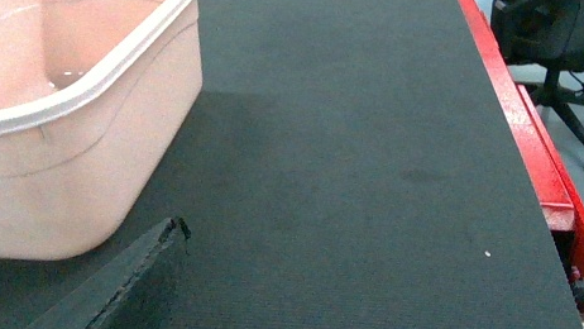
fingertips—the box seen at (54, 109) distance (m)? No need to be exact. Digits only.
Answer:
0.24
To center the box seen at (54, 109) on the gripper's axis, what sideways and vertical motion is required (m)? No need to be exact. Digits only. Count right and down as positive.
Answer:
(-0.17, 0.06)
